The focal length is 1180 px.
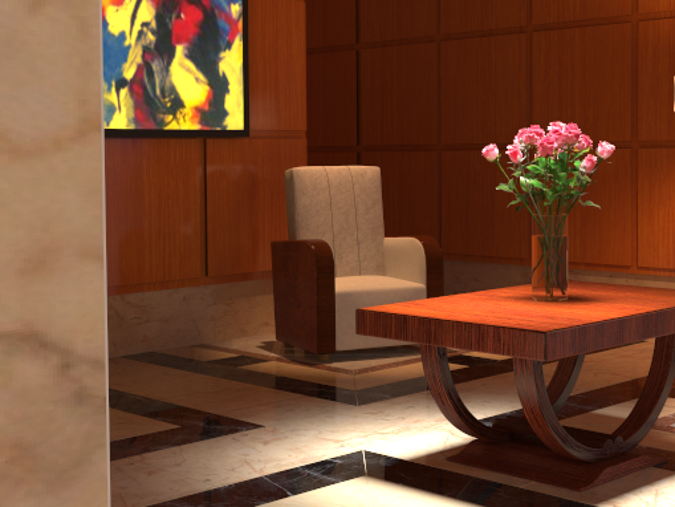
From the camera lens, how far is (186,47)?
20.1ft

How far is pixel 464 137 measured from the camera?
8.51 metres

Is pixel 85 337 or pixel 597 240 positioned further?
pixel 597 240

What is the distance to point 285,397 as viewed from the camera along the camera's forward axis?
502cm

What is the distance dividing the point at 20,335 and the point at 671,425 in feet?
14.7

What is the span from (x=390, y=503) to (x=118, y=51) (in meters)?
3.15

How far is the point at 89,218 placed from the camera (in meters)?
0.28

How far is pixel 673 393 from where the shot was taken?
201 inches

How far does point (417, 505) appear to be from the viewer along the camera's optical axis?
3.51 metres

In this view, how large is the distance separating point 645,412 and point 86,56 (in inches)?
156

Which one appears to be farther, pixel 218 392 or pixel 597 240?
pixel 597 240

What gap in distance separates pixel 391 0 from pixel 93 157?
8.84 meters

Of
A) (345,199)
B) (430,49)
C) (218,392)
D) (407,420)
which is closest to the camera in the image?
(407,420)

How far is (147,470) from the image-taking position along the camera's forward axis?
3.87 meters

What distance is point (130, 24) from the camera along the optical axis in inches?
231

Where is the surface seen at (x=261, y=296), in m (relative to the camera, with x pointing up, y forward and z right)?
(-0.25, 6.74, -0.43)

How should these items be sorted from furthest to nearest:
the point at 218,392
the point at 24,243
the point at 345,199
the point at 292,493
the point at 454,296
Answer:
the point at 345,199
the point at 218,392
the point at 454,296
the point at 292,493
the point at 24,243

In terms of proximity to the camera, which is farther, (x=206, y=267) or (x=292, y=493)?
(x=206, y=267)

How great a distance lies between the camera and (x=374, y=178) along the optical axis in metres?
6.44

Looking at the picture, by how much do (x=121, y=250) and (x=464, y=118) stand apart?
3373 mm

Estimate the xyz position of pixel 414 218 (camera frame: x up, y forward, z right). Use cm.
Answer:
(27, 889, 58)

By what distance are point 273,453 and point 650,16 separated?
456 centimetres

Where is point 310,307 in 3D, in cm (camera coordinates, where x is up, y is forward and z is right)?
(-27, 586, -13)
